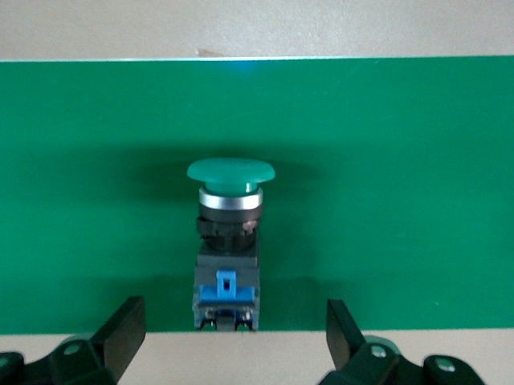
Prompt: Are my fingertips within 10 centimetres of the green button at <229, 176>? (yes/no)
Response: Yes.

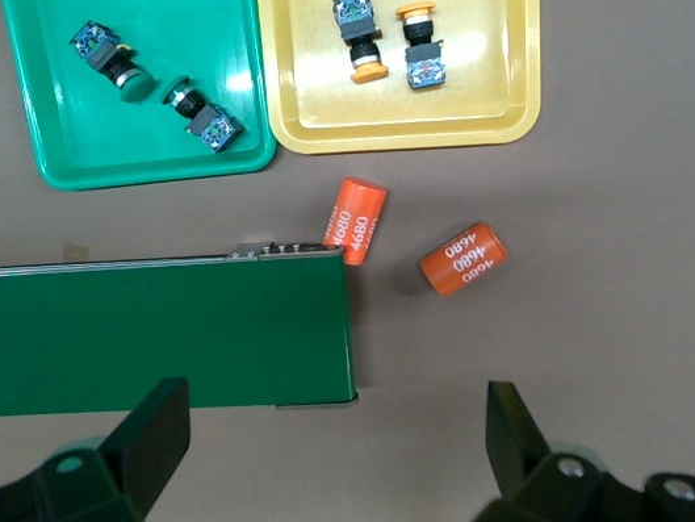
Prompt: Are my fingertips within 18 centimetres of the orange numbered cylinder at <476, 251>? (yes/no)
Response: No.

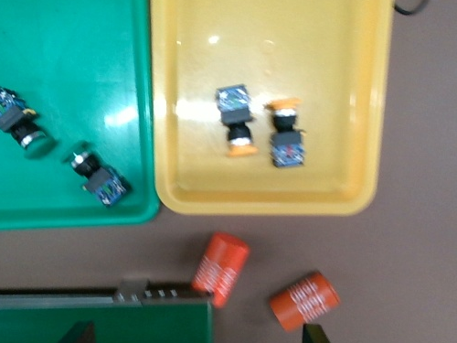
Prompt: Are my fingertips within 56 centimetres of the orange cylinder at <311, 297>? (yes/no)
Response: Yes.

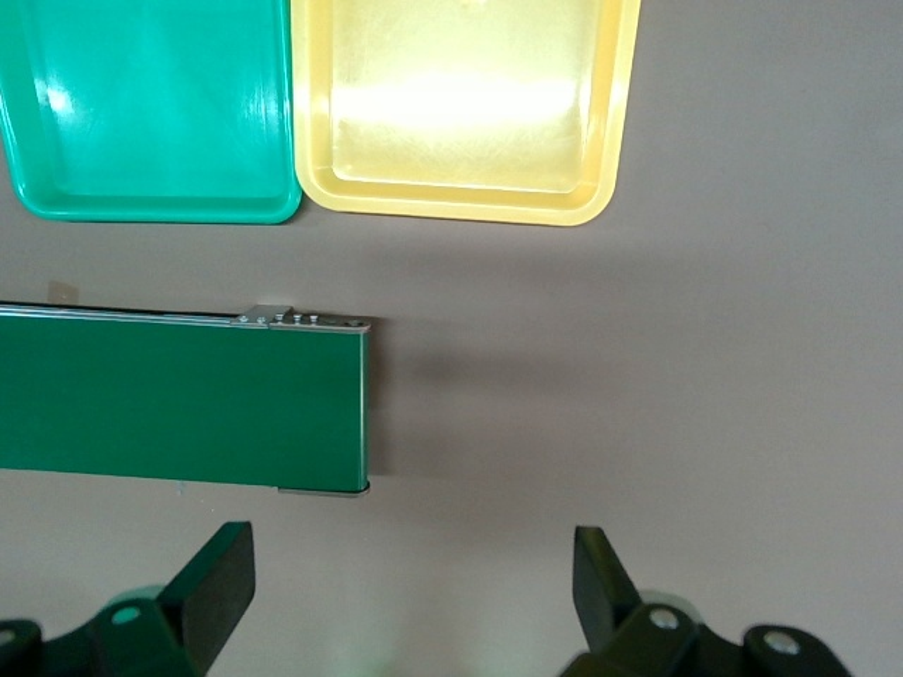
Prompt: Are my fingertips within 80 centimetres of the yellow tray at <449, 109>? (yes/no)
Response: Yes.

